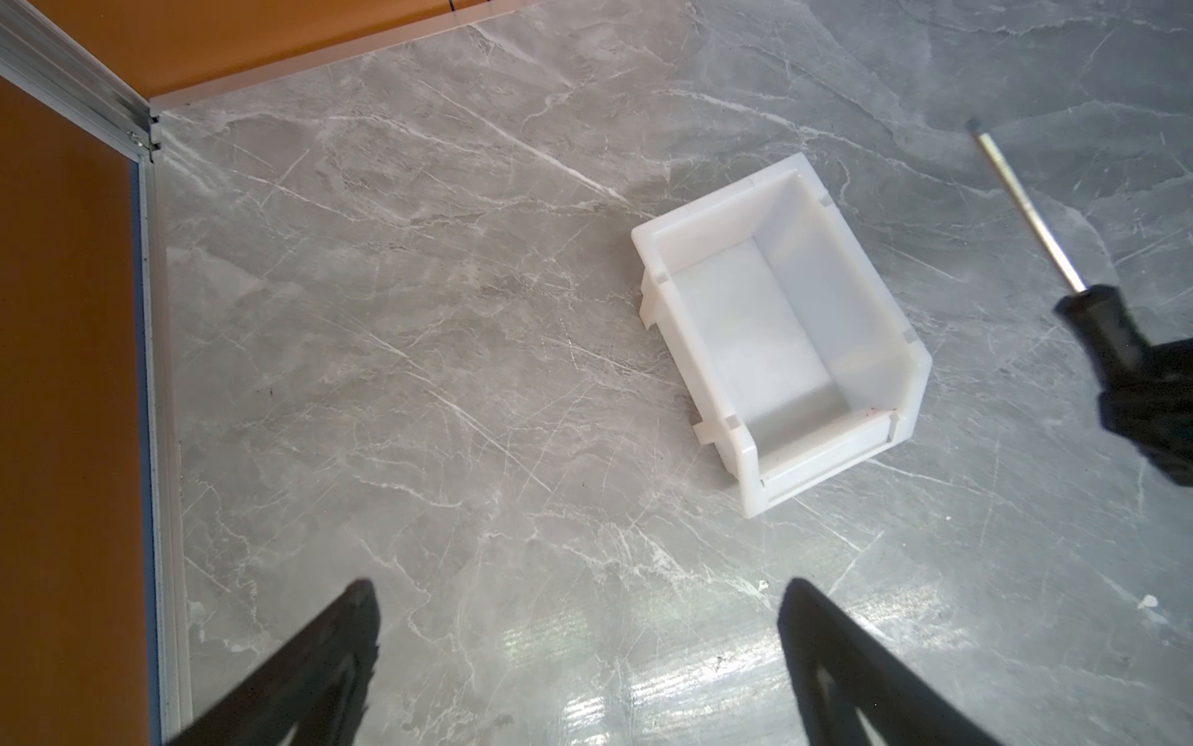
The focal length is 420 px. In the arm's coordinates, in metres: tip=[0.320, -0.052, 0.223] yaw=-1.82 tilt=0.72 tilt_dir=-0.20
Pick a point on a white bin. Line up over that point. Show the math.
White bin: at (793, 343)
Going straight down, the gripper lands at: (599, 520)
Error right in the image: about 0.149 m
Error up in the image: about 0.120 m
Image right, in the arm's axes = (cos(yaw), sin(yaw)) = (cos(-1.82), sin(-1.82)) = (-0.247, -0.969)
Image up, in the arm's axes = (-sin(yaw), cos(yaw)) = (0.969, -0.247)
Move = error right * image right + error up * image up = 0.149 * (-0.247, -0.969) + 0.120 * (0.969, -0.247) = (0.079, -0.174) m
Goal = tip + move = (0.320, -0.052) + (0.079, -0.174) = (0.399, -0.226) m
Distance to move = sqrt(0.079^2 + (-0.174)^2) = 0.191 m
Already lined up (within 0.02 m)? 0.191 >= 0.02, so no
